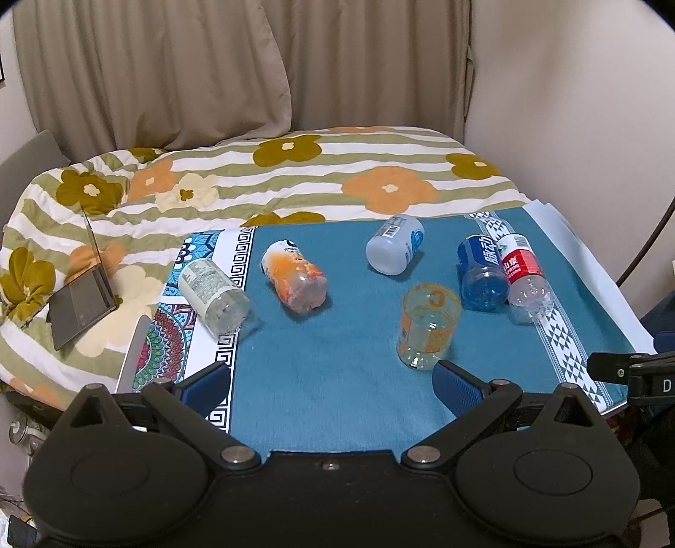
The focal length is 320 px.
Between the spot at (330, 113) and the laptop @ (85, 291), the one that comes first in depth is the laptop @ (85, 291).
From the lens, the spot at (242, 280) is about 438 mm away.
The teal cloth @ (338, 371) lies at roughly 341 mm from the camera.
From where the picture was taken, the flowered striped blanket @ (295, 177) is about 985 mm away.
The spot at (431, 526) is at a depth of 41 mm.
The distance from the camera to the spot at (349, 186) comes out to 941 mm.
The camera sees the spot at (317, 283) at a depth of 369 mm.
